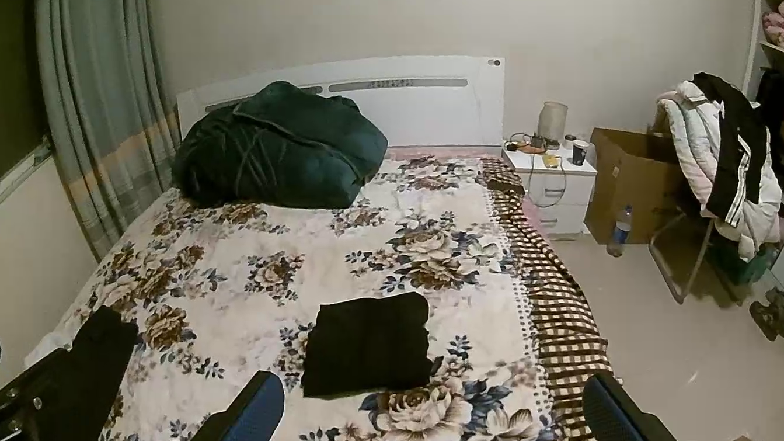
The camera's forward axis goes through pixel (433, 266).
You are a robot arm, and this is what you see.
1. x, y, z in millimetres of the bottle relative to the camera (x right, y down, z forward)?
1051, -226, 1842
